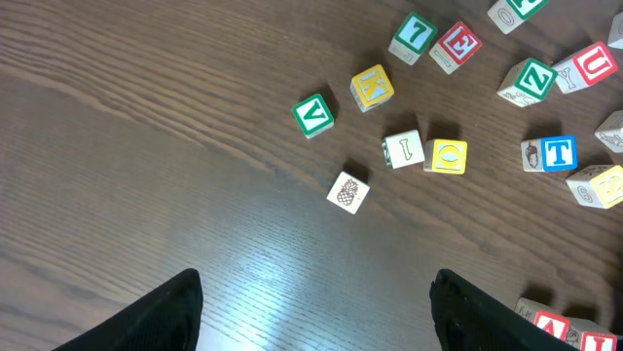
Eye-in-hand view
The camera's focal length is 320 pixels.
Query: To bring the pineapple-picture block located at (348, 190) horizontally closer to the pale block located at (541, 316), is moving it leftward in the image the wrong way?
Result: Yes.
Query: Moving your eyes upward from the bottom of the picture, which do you hit first: the pale block located at (541, 316) or the pineapple-picture block located at (348, 190)?
Result: The pale block.
Query: For a viewer looking at a mirror reflection of this photo, which item sits on the right-hand side, the pineapple-picture block located at (348, 190) or the pale block located at (541, 316)?
Result: The pineapple-picture block.
Query: Scrolling through this picture from its lower end, which of the pale block located at (541, 316) or the pineapple-picture block located at (348, 190) do you come across first?
Result: The pale block.
